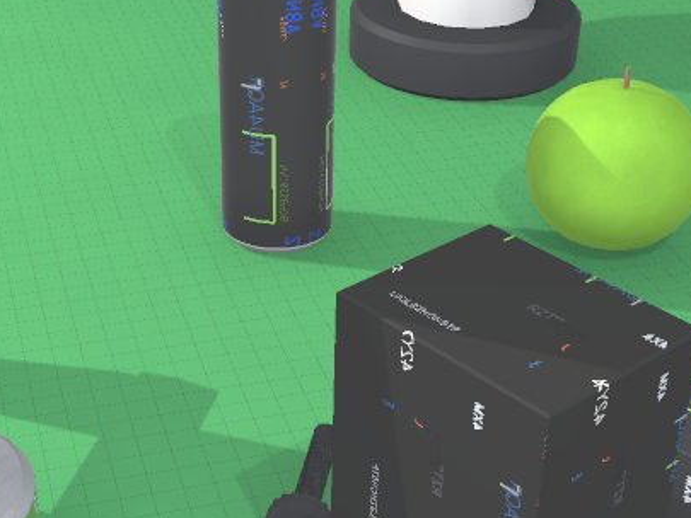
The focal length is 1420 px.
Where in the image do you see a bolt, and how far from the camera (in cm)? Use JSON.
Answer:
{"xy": [302, 510], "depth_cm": 47.4}

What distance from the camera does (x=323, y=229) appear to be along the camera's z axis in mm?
676

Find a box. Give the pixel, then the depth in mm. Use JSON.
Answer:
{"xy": [500, 489], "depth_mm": 357}

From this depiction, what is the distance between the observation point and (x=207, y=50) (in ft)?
2.930

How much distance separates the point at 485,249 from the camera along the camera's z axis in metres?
0.404

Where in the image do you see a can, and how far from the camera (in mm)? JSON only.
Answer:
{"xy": [277, 96], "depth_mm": 629}

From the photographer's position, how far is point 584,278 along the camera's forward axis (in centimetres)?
39.1

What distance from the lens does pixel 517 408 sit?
0.342m

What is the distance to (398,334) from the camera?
368mm

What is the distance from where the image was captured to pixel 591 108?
0.647m
